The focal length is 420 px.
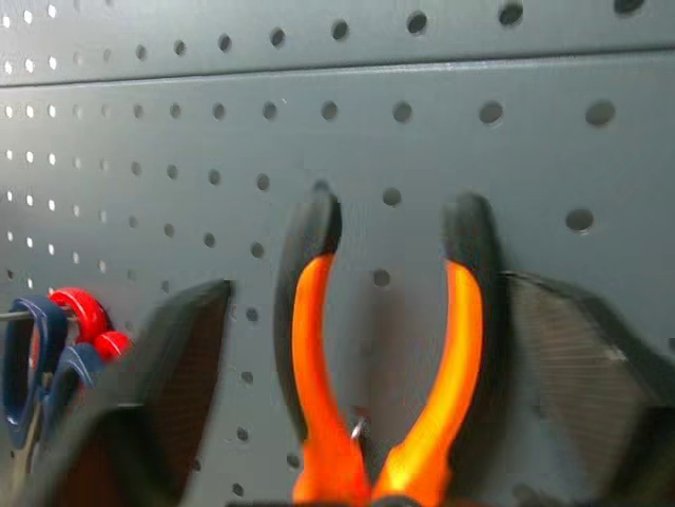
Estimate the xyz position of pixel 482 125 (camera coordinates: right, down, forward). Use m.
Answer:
(0.039, -0.034, 0.107)

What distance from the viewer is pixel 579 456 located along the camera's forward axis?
0.242ft

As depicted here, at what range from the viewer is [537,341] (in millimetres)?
87

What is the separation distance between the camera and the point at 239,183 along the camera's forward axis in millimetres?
152

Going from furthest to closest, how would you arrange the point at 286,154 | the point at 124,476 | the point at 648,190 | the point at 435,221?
the point at 286,154 > the point at 435,221 > the point at 648,190 > the point at 124,476

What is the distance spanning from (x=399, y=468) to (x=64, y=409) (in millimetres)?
171

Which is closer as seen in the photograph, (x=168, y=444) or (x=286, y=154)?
(x=168, y=444)

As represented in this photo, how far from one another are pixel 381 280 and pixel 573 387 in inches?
2.38

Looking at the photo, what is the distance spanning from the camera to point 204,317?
0.084 metres

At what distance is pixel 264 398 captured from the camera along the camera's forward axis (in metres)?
0.155

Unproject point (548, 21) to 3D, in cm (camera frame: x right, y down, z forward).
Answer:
(5.2, -5.6, 9.9)

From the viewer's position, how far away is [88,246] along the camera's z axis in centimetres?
21.0

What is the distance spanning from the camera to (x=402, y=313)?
0.123 metres

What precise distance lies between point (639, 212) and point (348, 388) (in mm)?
93

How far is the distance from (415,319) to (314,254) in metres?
0.039

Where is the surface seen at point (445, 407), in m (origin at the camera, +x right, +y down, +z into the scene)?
(0.026, 0.035, 0.094)

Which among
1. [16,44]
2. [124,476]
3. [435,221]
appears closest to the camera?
[124,476]

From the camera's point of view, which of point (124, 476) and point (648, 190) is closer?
point (124, 476)

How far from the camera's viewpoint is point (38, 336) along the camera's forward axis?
19.1cm

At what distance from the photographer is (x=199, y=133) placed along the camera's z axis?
161mm

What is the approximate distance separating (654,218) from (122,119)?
198mm

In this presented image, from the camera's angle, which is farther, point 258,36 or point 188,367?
point 258,36

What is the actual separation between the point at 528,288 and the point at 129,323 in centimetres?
17.8
